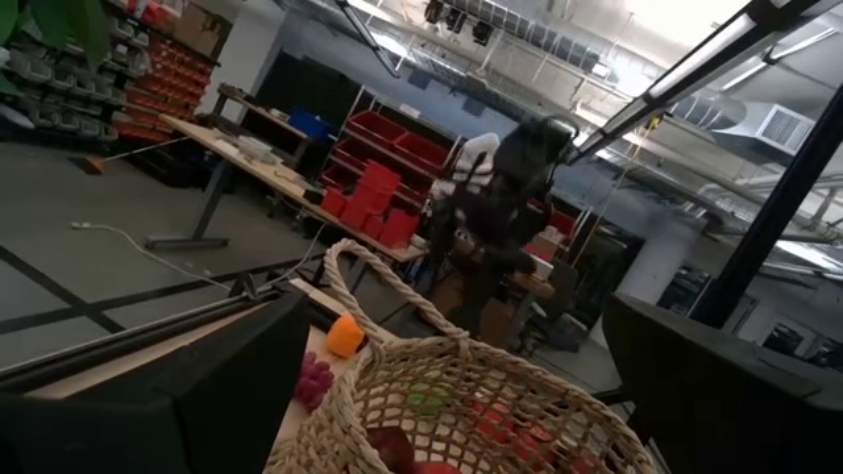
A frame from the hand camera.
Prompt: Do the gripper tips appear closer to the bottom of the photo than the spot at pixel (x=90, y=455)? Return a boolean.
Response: false

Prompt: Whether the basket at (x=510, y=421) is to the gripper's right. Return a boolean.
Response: true

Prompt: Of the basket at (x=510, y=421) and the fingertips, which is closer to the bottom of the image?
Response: the basket at (x=510, y=421)

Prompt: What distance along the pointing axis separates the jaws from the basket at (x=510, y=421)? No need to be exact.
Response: 10in

